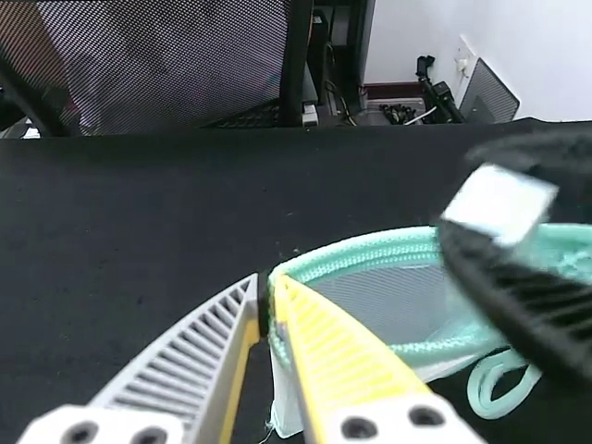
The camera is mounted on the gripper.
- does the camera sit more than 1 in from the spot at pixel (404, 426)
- yes
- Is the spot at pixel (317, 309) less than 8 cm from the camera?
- no
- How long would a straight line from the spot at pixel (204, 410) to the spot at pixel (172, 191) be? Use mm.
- 344 mm
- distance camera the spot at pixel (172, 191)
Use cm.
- 40.6 cm
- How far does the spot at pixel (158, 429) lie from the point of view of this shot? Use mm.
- 71 mm
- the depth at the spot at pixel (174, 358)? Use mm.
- 98 mm
